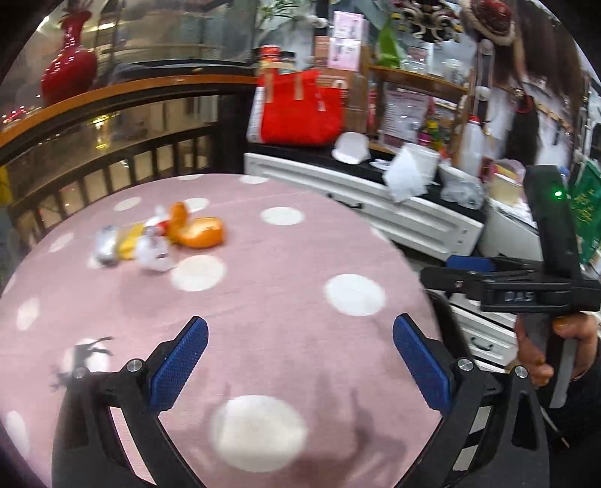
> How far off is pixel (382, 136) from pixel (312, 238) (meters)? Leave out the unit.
0.599
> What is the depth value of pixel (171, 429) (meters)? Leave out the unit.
0.118
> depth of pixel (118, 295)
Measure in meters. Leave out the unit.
0.215
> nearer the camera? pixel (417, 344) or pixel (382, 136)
pixel (417, 344)
